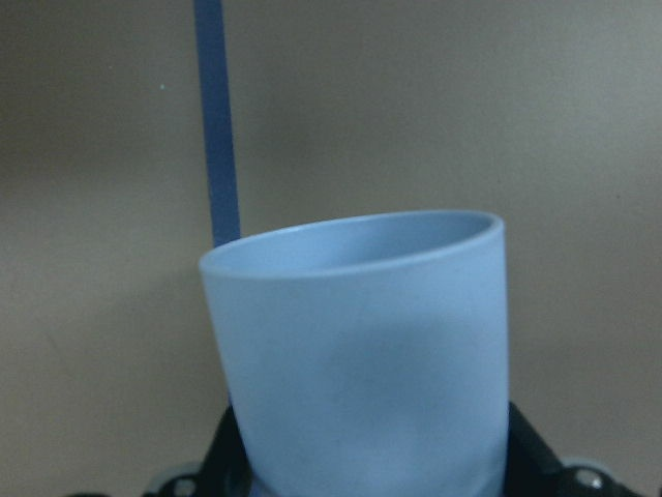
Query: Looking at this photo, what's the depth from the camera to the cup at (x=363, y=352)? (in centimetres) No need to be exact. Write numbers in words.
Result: eleven centimetres
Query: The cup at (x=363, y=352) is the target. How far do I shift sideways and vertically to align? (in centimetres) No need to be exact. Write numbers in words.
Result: zero centimetres to the left, four centimetres up
